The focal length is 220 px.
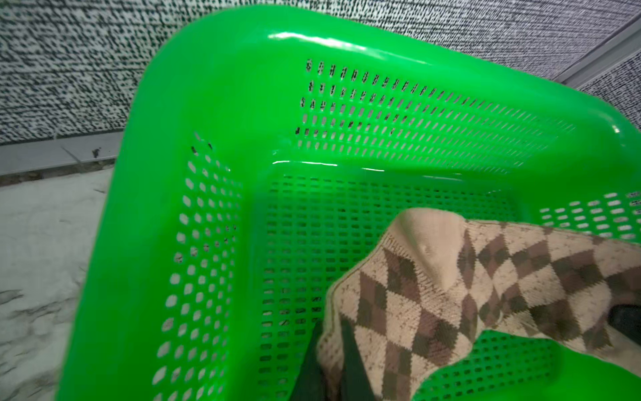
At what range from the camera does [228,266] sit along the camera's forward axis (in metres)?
0.13

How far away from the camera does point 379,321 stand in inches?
4.57

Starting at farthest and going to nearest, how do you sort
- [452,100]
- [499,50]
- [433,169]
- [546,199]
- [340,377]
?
[499,50] > [546,199] > [433,169] > [452,100] > [340,377]

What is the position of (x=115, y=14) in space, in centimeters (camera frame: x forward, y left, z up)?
(12.5, 11.8, 9.9)

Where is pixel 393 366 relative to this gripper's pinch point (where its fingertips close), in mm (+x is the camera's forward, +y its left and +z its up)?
(16, -32, -24)

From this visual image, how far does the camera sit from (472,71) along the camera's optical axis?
0.459ft

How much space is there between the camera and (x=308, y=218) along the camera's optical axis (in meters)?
0.18

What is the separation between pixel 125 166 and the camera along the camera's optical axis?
0.232ft

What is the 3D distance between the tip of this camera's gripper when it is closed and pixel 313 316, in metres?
0.07

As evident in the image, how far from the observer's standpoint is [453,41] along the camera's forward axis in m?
0.24

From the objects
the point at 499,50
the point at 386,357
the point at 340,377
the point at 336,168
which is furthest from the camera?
the point at 499,50

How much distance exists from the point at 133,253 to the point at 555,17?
1.470 feet

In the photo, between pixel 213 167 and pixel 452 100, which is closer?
pixel 213 167

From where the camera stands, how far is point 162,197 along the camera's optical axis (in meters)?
0.08

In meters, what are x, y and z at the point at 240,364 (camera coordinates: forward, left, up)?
(0.139, 0.054, -0.093)

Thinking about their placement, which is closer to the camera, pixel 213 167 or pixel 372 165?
pixel 213 167

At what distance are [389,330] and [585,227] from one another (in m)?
0.25

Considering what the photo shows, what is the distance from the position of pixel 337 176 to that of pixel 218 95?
0.12m

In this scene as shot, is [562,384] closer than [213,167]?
No

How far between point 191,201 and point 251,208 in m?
0.07

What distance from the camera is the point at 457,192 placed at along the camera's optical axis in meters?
0.24

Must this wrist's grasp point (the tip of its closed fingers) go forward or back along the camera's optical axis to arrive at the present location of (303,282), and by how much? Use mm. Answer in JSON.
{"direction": "forward", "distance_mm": 71}

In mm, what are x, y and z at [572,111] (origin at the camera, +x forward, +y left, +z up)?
(172, -188, 68)

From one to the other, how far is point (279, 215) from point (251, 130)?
6.3cm

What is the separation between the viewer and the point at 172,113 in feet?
0.27

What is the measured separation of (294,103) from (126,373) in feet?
0.44

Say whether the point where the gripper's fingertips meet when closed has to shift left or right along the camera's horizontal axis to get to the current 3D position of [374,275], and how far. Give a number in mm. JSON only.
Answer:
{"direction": "right", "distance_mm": 26}
